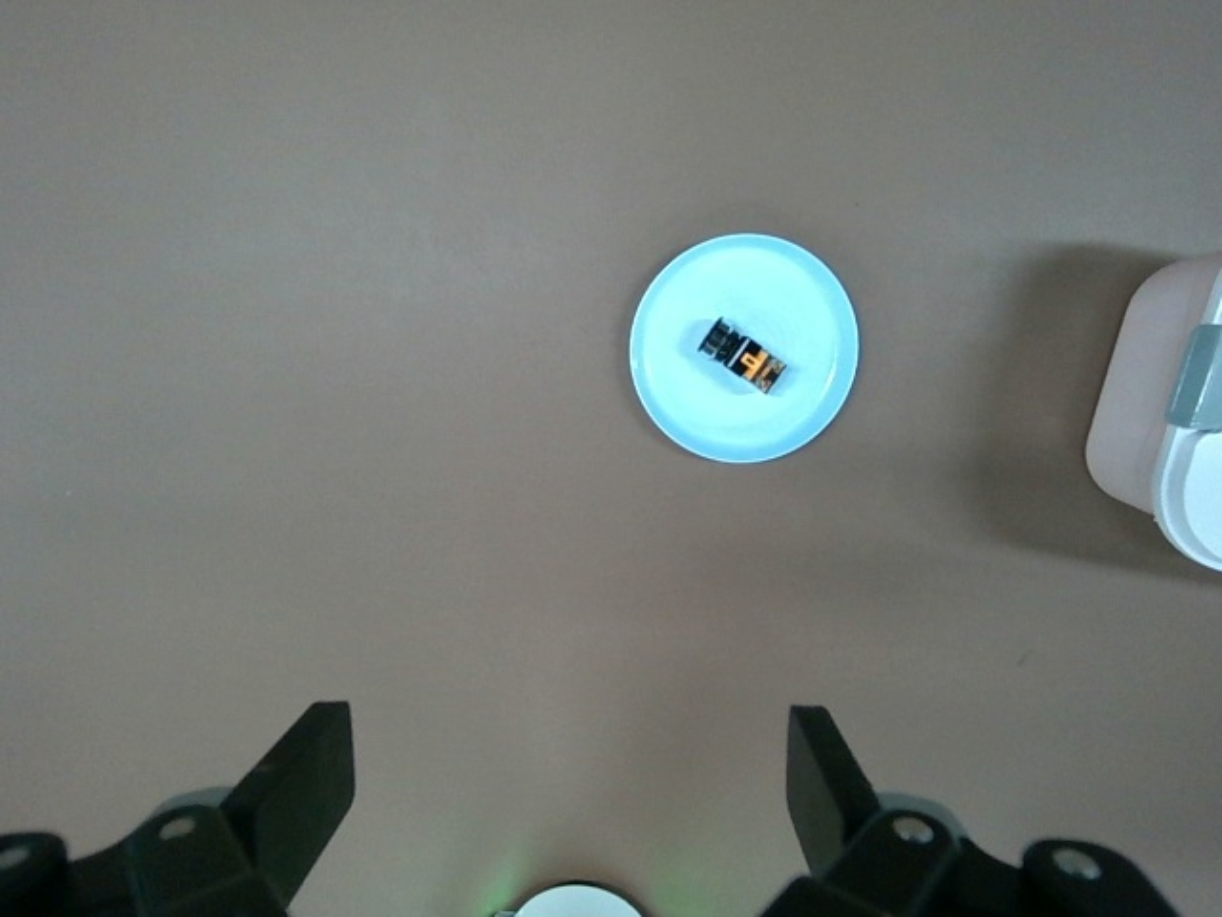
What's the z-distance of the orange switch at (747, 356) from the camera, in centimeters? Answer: 58.5
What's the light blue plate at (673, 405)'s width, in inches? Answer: 7.4
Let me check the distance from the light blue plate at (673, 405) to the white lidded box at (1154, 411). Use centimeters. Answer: 34.9
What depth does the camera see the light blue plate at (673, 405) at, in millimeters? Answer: 627
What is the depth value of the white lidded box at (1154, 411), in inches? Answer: 20.3
